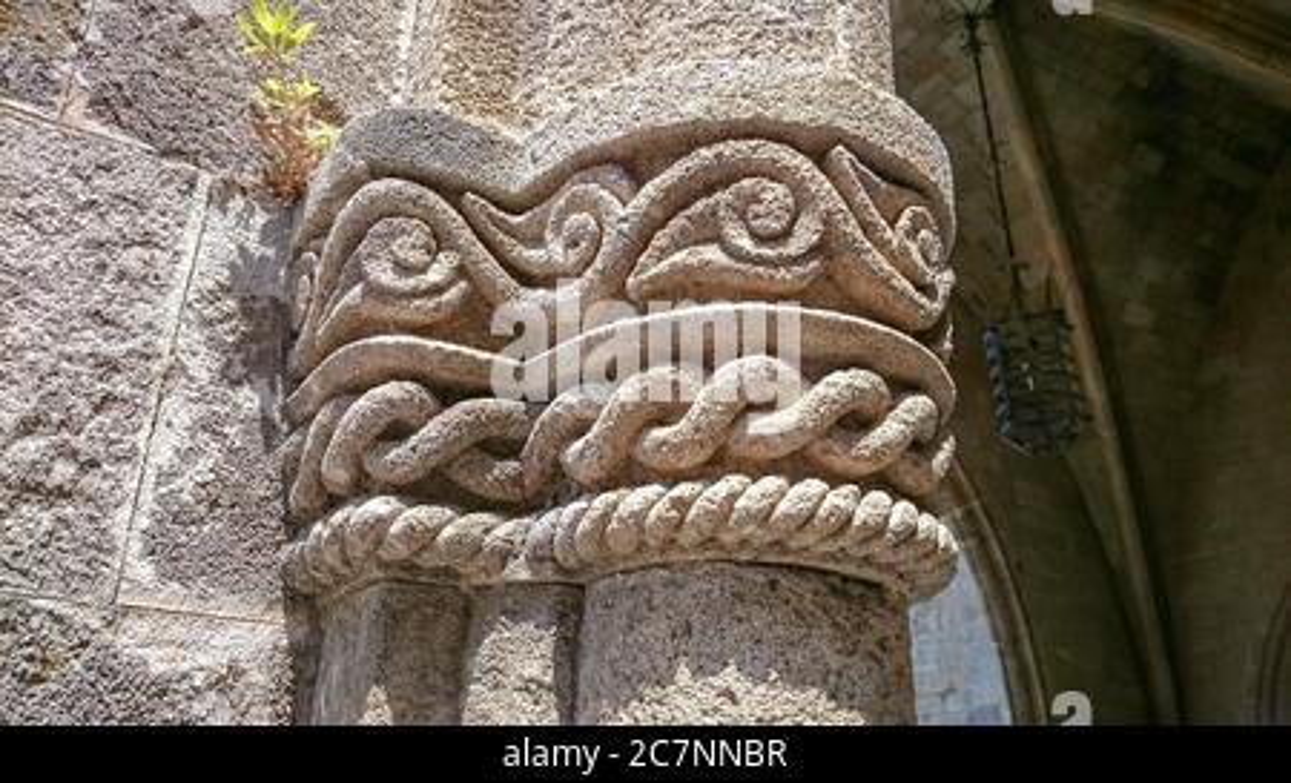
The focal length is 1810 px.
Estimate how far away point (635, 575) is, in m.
1.849
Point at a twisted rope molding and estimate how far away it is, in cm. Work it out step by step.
Pixel: (635, 534)
Edge pixels: (285, 552), (945, 529)
Size in pixels = sqrt((945 - 285)^2 + (552 - 529)^2) = 660 px
Physical size ≈ 67.1 cm
Distance = focal length * physical size / size in pixels = 1810 * 67.1 / 660 = 184.0 cm
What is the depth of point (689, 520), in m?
1.796
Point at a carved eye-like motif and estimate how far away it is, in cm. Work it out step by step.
Pixel: (735, 245)
Edge pixels: (632, 273), (821, 222)
Size in pixels = sqrt((821 - 632)^2 + (273 - 222)^2) = 196 px
Physical size ≈ 20.3 cm
Distance = focal length * physical size / size in pixels = 1810 * 20.3 / 196 = 187.5 cm
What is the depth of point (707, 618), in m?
1.805
